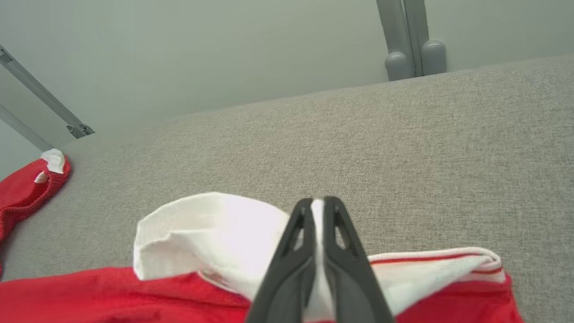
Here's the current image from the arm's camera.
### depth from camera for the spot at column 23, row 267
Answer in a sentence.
Measured from the camera, the spot at column 23, row 267 is 33.7 cm away.

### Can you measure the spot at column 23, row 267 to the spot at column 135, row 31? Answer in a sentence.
Going straight from the spot at column 23, row 267 to the spot at column 135, row 31 covers 49.3 cm.

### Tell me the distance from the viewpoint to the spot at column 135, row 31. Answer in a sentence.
The spot at column 135, row 31 appears at a camera distance of 67.3 cm.

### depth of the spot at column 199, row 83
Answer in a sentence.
Seen from the camera, the spot at column 199, row 83 lies at a depth of 73.1 cm.

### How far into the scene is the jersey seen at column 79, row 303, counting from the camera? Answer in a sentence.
In this image, the depth of the jersey seen at column 79, row 303 is roughly 23.7 cm.

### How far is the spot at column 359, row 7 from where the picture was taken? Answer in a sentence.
From where the picture was taken, the spot at column 359, row 7 is about 52.2 cm away.

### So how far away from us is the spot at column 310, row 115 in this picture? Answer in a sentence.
Measured from the camera, the spot at column 310, row 115 is 31.5 cm away.

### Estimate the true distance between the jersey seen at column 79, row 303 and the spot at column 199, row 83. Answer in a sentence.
The vector from the jersey seen at column 79, row 303 to the spot at column 199, row 83 has a length of 56.4 cm.

